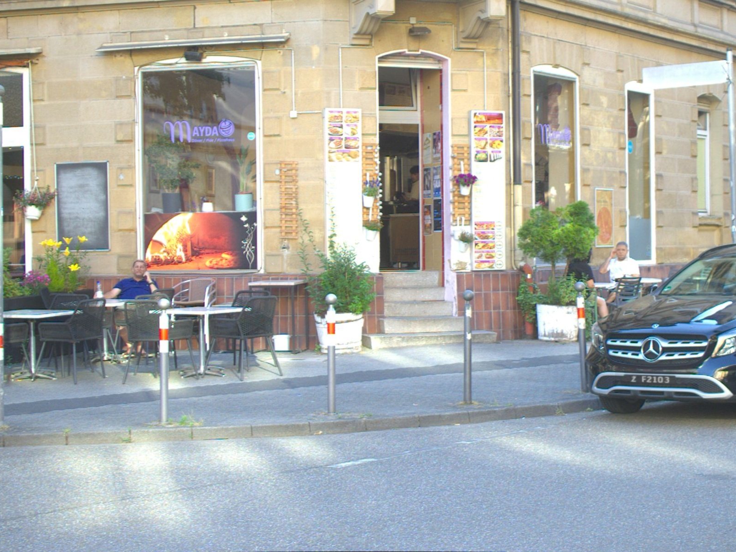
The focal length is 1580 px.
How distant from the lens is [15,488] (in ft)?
34.7

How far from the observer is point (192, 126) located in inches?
819

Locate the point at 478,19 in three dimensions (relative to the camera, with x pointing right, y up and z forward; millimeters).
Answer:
(1450, 3354, 20736)

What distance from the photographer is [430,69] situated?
2100 cm

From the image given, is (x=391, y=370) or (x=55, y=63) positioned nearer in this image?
(x=391, y=370)

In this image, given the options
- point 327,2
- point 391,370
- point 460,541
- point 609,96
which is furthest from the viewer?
point 609,96

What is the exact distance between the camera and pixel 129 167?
21.1 m

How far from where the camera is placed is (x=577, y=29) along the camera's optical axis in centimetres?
2254

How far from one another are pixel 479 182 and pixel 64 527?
1242 centimetres

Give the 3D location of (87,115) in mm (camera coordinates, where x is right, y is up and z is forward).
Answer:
(-3800, 2151, 21303)

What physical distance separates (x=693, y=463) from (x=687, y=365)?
7.14ft

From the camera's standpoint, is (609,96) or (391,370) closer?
(391,370)

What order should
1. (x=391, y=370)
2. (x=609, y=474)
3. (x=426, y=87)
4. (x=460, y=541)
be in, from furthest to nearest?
(x=426, y=87)
(x=391, y=370)
(x=609, y=474)
(x=460, y=541)

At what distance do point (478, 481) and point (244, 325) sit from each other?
690cm

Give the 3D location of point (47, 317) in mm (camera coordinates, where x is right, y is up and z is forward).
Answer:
(-4039, -514, 19835)

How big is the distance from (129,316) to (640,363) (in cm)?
798

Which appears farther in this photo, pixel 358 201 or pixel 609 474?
pixel 358 201

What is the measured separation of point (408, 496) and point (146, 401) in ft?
19.8

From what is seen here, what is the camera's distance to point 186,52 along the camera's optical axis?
2085cm

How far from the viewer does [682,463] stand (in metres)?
11.0

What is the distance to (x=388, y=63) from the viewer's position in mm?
20451

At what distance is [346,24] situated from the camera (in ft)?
66.5

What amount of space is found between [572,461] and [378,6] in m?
9.81
